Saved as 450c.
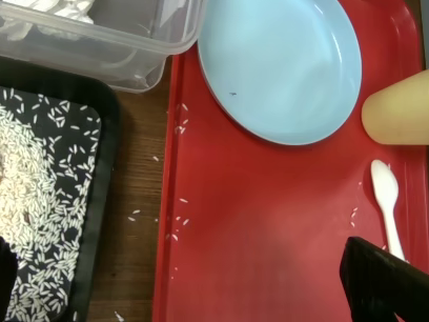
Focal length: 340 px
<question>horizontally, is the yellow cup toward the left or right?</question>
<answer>right</answer>
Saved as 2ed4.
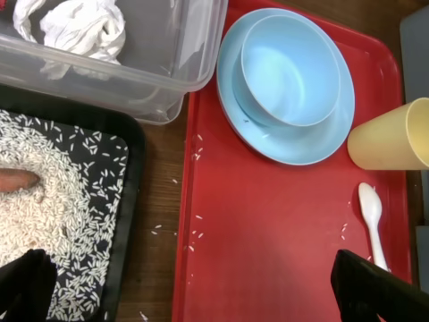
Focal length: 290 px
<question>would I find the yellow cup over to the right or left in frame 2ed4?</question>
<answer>right</answer>
